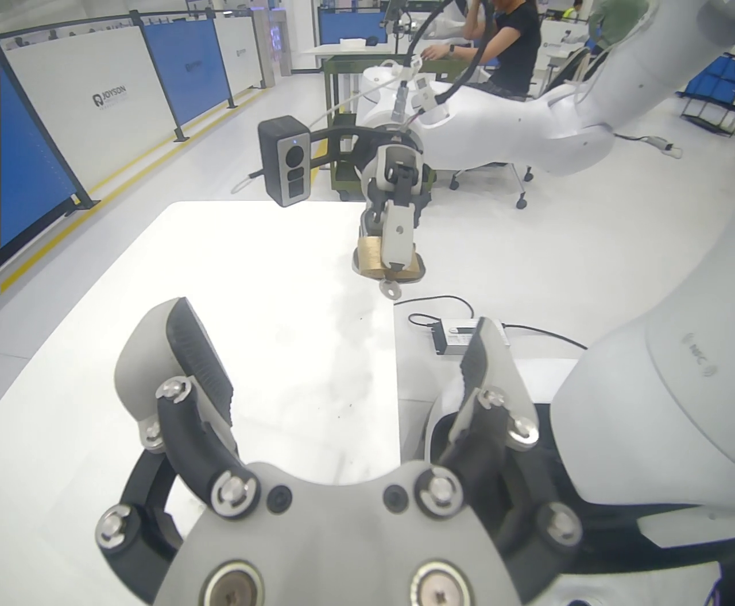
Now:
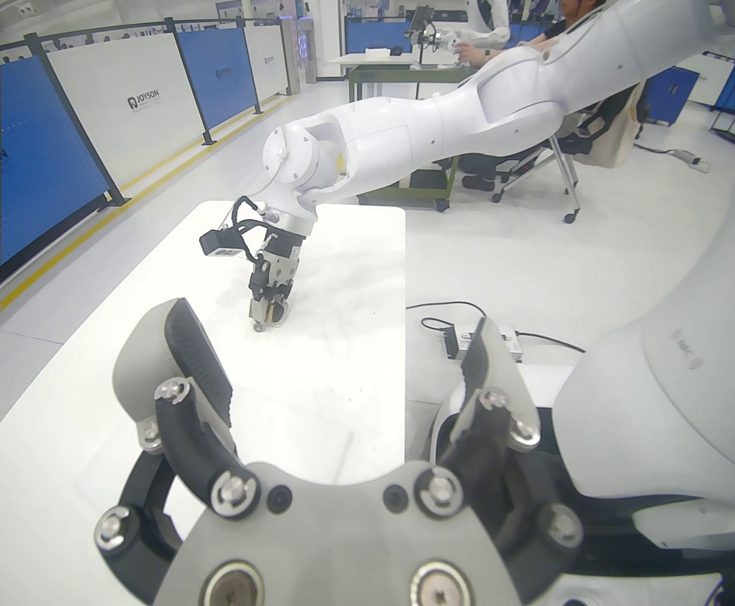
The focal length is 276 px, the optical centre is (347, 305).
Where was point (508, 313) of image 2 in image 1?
[493, 305]
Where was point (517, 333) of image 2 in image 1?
[503, 325]
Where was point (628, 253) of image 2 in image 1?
[607, 240]
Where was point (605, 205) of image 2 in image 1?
[583, 193]
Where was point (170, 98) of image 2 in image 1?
[138, 94]
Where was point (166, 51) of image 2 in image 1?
[132, 46]
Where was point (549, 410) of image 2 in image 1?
[546, 406]
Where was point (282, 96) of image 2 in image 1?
[257, 89]
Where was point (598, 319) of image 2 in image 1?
[581, 307]
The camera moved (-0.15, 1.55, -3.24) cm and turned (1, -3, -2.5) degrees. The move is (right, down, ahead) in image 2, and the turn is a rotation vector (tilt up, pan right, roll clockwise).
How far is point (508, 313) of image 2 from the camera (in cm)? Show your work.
Match in image 1: (493, 305)
Lens distortion: small
Without the rotation = (493, 305) rotated by (-1, 3, 2.5) degrees = (512, 317)
Disparity in x = 512 - 508 = 4 px, too small to triangulate
Depth by eye ~ 125.5 cm
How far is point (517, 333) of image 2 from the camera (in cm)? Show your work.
Match in image 1: (503, 325)
Lens distortion: small
Without the rotation = (503, 325) rotated by (-1, 3, 2.5) degrees = (522, 338)
Disparity in x = 522 - 517 = 5 px, too small to triangulate
Depth by eye ~ 113.8 cm
